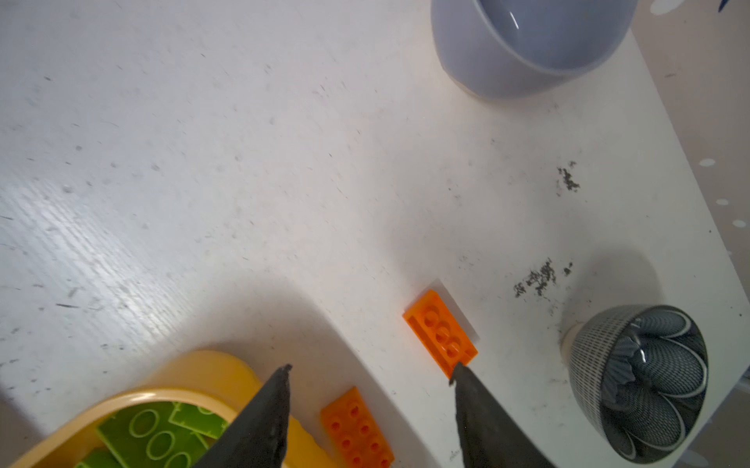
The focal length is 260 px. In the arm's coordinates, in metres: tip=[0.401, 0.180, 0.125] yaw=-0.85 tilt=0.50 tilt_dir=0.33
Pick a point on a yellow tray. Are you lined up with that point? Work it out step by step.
Yellow tray: pixel (207, 379)
Going straight down, the gripper lands at: (341, 299)
Offset right in the picture ≈ -0.073 m
Offset up in the picture ≈ -0.021 m
Picture right, in the arm's axes = (cos(yaw), sin(yaw)) = (cos(-0.85), sin(-0.85)) = (0.660, -0.751)
Picture up, in the arm's axes = (-sin(yaw), cos(yaw)) = (0.751, 0.660)
Move = offset right * picture right + offset up * picture up = -0.073 * (0.660, -0.751) + (-0.021) * (0.751, 0.660) = (-0.064, 0.041) m
New position = tip + move = (0.401, 0.180) + (-0.064, 0.041) = (0.337, 0.221) m
Length of the move = sqrt((-0.064)^2 + 0.041^2) = 0.076 m
Lined up (within 0.02 m)? 0.076 >= 0.02, so no
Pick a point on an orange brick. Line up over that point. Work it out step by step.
Orange brick: pixel (352, 429)
Going straight down, the gripper lands at: (341, 299)
Offset right in the picture ≈ 0.008 m
Offset up in the picture ≈ -0.091 m
Picture right, in the arm's axes = (cos(yaw), sin(yaw)) = (cos(-0.85), sin(-0.85)) = (0.660, -0.751)
Picture up, in the arm's axes = (-sin(yaw), cos(yaw)) = (0.751, 0.660)
Move = offset right * picture right + offset up * picture up = 0.008 * (0.660, -0.751) + (-0.091) * (0.751, 0.660) = (-0.063, -0.066) m
New position = tip + move = (0.401, 0.180) + (-0.063, -0.066) = (0.338, 0.114) m
Length of the move = sqrt((-0.063)^2 + (-0.066)^2) = 0.091 m
Lined up already (within 0.02 m)? 0.091 >= 0.02, so no
